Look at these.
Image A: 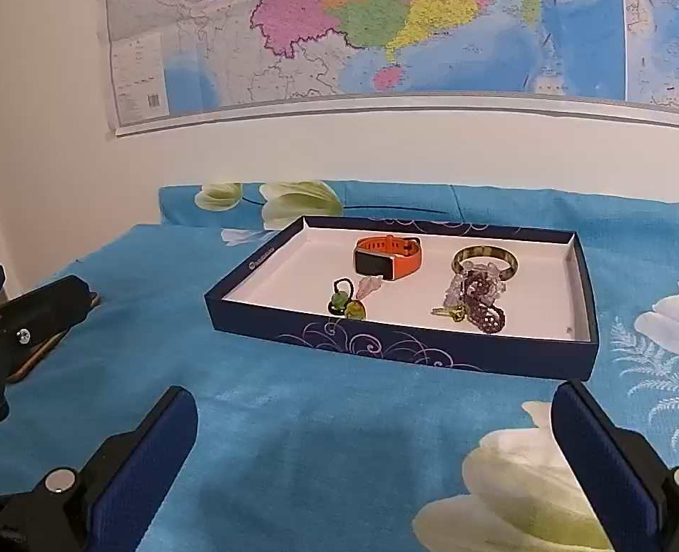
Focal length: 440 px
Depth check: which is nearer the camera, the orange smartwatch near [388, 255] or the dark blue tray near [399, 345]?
dark blue tray
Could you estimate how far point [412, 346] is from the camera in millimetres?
289
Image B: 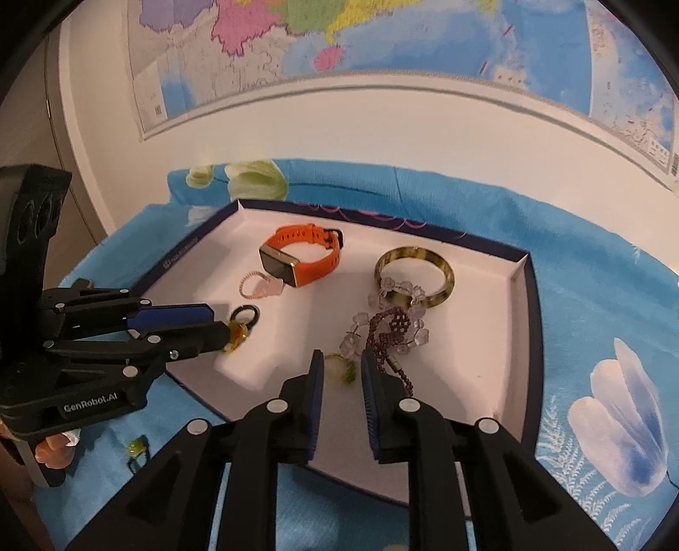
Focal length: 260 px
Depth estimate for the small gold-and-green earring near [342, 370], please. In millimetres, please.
149
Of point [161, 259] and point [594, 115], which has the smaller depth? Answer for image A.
point [594, 115]
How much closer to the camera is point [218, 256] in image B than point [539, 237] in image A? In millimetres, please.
161
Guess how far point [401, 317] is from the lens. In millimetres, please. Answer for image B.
157
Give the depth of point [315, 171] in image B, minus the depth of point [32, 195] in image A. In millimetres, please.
-613
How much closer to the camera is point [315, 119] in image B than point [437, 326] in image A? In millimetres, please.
71
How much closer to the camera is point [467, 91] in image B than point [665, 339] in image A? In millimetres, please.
95
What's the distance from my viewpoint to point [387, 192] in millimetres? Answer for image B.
262
